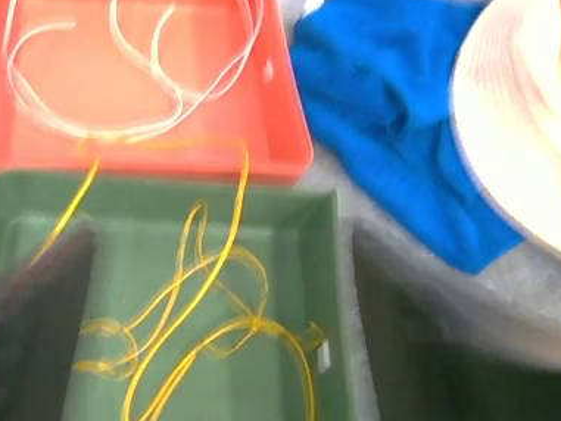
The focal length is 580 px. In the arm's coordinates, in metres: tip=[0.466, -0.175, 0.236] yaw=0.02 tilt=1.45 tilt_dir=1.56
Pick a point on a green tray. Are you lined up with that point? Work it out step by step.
Green tray: at (234, 418)
Spot straight below the gripper: (145, 394)
Error right in the image ≈ 0.053 m
Error up in the image ≈ -0.011 m
Image right, in the arm's axes = (cos(yaw), sin(yaw)) = (cos(0.02), sin(0.02)) = (1.000, 0.020)
Image up, in the arm's axes = (-sin(yaw), cos(yaw)) = (-0.020, 1.000)
Move = error right × image right + error up × image up = 0.053 × (1.000, 0.020) + (-0.011) × (-0.020, 1.000) = (0.053, -0.010) m
Goal = tip + move = (0.466, -0.175) + (0.053, -0.010) = (0.519, -0.185) m
Length of the move = √(0.053² + (-0.010)²) = 0.054 m
Lined up (within 0.02 m)? 0.054 ≥ 0.02, so no
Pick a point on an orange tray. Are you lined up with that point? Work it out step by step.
Orange tray: at (77, 69)
Spot straight below the gripper: (145, 394)
Error right in the image ≈ -0.067 m
Error up in the image ≈ 0.219 m
Image right, in the arm's axes = (cos(yaw), sin(yaw)) = (cos(0.02), sin(0.02)) = (1.000, 0.020)
Image up, in the arm's axes = (-sin(yaw), cos(yaw)) = (-0.020, 1.000)
Move = error right × image right + error up × image up = -0.067 × (1.000, 0.020) + 0.219 × (-0.020, 1.000) = (-0.071, 0.218) m
Goal = tip + move = (0.466, -0.175) + (-0.071, 0.218) = (0.395, 0.043) m
Length of the move = √((-0.071)² + 0.218²) = 0.229 m
Lined up (within 0.02 m)? 0.229 ≥ 0.02, so no
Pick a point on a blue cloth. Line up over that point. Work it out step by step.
Blue cloth: at (374, 52)
Spot straight below the gripper: (145, 394)
Error right in the image ≈ 0.155 m
Error up in the image ≈ 0.247 m
Image right, in the arm's axes = (cos(yaw), sin(yaw)) = (cos(0.02), sin(0.02)) = (1.000, 0.020)
Image up, in the arm's axes = (-sin(yaw), cos(yaw)) = (-0.020, 1.000)
Move = error right × image right + error up × image up = 0.155 × (1.000, 0.020) + 0.247 × (-0.020, 1.000) = (0.150, 0.250) m
Goal = tip + move = (0.466, -0.175) + (0.150, 0.250) = (0.616, 0.075) m
Length of the move = √(0.150² + 0.250²) = 0.292 m
Lined up before the move (within 0.02 m)? 0.292 ≥ 0.02, so no
